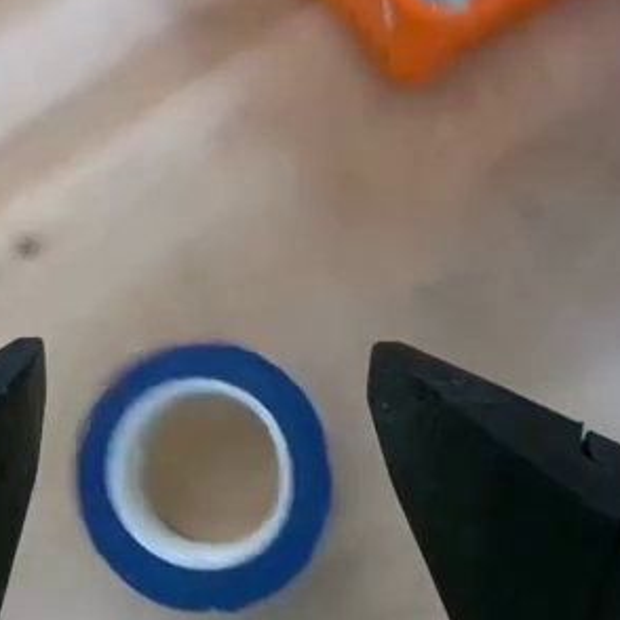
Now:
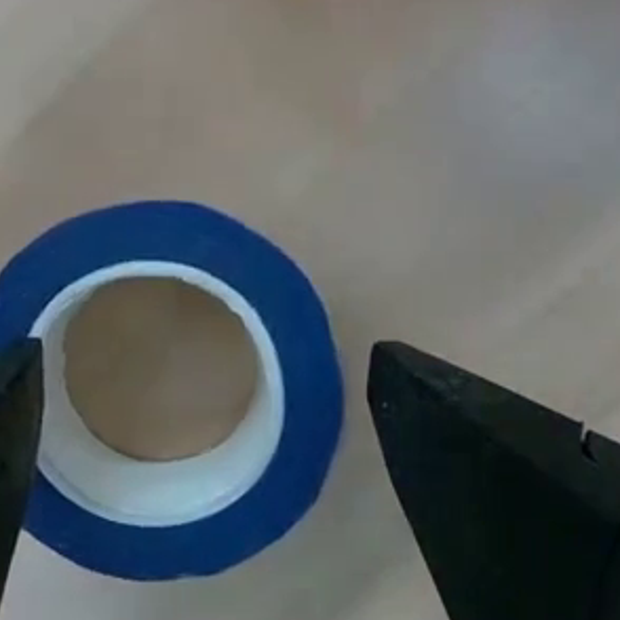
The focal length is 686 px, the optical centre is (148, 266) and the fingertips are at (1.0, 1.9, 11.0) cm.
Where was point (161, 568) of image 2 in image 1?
[196, 600]
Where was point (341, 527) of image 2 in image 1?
[328, 600]
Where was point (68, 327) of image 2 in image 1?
[152, 427]
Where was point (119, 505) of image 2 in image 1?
[170, 552]
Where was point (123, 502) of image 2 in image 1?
[173, 552]
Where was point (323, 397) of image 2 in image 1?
[318, 495]
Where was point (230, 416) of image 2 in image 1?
[255, 517]
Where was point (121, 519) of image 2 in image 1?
[169, 559]
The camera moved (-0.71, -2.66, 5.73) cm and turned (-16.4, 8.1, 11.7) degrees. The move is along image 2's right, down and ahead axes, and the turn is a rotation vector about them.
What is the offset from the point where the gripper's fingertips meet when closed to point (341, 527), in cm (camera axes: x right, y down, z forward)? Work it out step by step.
In image 1: (328, 600)
Lens distortion: small
Corrected for the turn = (328, 600) rotated by (16.4, -8.1, -11.7) degrees = (255, 348)
Parallax in y = 348 - 527 = -179 px
Pixels from centre = 348 - 266 = 82 px
Depth = (focal length * move down - pixels from centre * move ahead) / parallax = (686 * (-2.66) - 82 * 5.73) / (-179) = (-1824.76 - 469.86) / (-179) = -2294.62 / (-179) = 12.8 cm
Right of the camera = (x - centre x) * depth / focal length = (341 - 148) * 12.8 / 686 = 3.6 cm
Down from the camera = (y - centre y) * depth / focal length = (527 - 266) * 12.8 / 686 = 4.9 cm
Offset = (right, down, depth) - fingertips = (3.6, 4.9, 12.8) - (1.0, 1.9, 11.0) = (2.6, 3.0, 1.8) cm
Would the fingertips close on that exact spot? no
